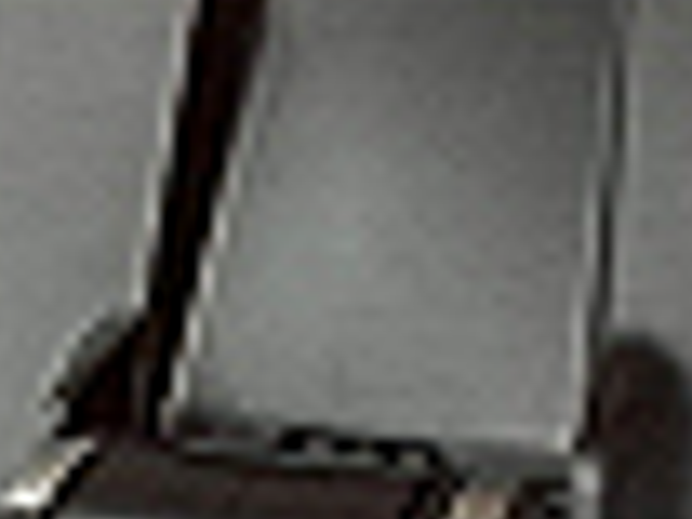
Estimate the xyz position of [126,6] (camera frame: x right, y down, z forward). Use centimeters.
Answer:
(-9.9, -11.4, 54.6)

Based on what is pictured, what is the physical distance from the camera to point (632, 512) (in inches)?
15.30

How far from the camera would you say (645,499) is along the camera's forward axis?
0.389m

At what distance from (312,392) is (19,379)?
129mm

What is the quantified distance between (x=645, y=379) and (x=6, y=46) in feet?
1.105

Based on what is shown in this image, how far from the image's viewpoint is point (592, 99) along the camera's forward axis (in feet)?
1.539

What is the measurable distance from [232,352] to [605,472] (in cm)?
17.8

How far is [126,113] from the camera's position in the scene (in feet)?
1.738

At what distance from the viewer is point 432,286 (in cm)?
47.7

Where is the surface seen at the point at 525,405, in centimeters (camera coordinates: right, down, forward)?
(6.5, 5.4, 43.8)

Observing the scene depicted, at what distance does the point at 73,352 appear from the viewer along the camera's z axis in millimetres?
497

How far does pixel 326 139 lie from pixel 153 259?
0.090 metres

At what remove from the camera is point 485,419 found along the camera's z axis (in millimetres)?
444

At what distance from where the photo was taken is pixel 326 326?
49.2 cm

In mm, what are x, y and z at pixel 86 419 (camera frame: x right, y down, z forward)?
(-105, 65, 481)

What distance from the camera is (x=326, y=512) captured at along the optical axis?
34.2 centimetres

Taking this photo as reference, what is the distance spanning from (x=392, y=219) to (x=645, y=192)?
0.111m
